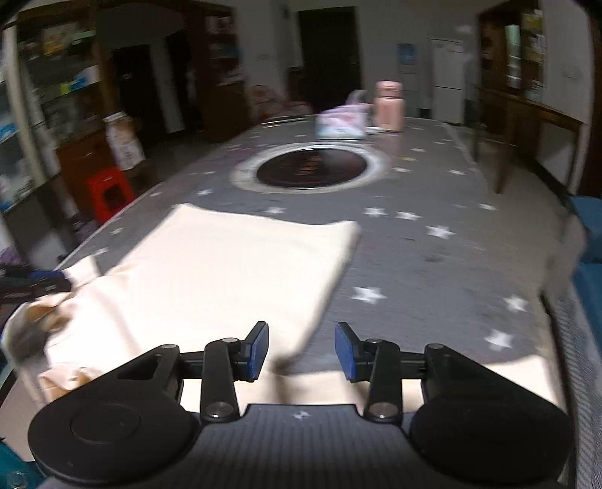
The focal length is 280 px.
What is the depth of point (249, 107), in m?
3.81
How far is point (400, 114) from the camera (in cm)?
68.8
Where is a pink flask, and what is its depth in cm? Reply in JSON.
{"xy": [387, 100], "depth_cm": 66.2}
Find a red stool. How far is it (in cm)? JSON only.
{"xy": [109, 187], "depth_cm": 163.9}
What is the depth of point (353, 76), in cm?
388.9
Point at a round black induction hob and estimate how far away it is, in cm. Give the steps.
Pixel: (301, 169)
Endpoints: (256, 172), (367, 165)
Size in the image = √((367 − 256)² + (172 − 165)²) = 111 px
Actual size ≈ 22.3 cm
Distance from the camera = focal length × actual size ÷ size in the image = 280 × 22.3 ÷ 111 = 56.3 cm
